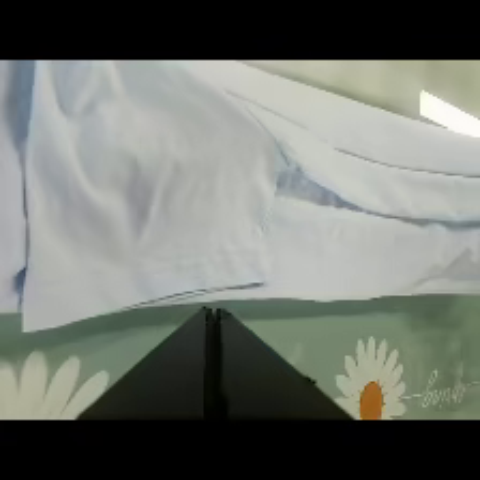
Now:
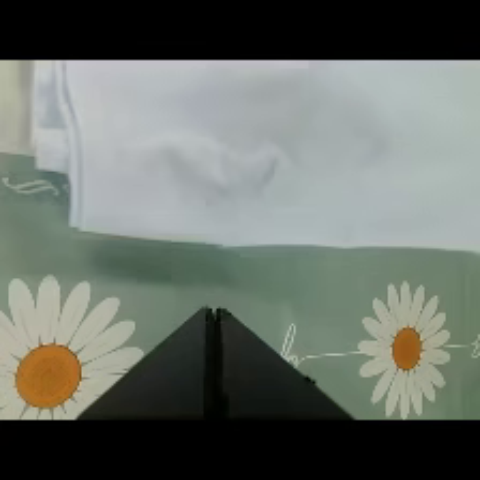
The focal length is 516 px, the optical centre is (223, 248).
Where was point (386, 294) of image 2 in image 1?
[355, 350]
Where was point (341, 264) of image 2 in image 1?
[318, 322]
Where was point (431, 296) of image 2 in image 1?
[392, 350]
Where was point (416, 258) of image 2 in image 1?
[380, 312]
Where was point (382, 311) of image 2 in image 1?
[351, 367]
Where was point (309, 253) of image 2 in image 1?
[291, 312]
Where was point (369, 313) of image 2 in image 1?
[340, 370]
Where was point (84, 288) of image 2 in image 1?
[74, 360]
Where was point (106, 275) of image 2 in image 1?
[97, 344]
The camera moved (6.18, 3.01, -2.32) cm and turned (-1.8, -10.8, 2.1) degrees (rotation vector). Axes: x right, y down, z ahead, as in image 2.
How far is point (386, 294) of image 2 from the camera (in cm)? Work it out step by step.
Match in image 1: (355, 350)
Lens distortion: small
With the camera's turn undone = (355, 350) rotated by (1.8, 10.8, -2.1) degrees = (468, 333)
Shift in x = 468 - 386 = 82 px
Pixels from centre = 468 - 223 = 245 px
Depth = (focal length · move right - pixels from centre · move ahead) / shift = (516 · 6.18 - 245 · (-2.32)) / 82 = (3188.88 - (-568.4)) / 82 = 3757.28 / 82 = 45.8 cm
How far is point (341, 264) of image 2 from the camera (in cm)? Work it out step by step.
Match in image 1: (318, 322)
Lens distortion: small
With the camera's turn undone = (318, 322) rotated by (1.8, 10.8, -2.1) degrees = (425, 304)
Shift in x = 425 - 341 = 84 px
Pixels from centre = 425 - 223 = 202 px
Depth = (focal length · move right - pixels from centre · move ahead) / shift = (516 · 6.18 - 202 · (-2.32)) / 84 = (3188.88 - (-468.64)) / 84 = 3657.52 / 84 = 43.5 cm
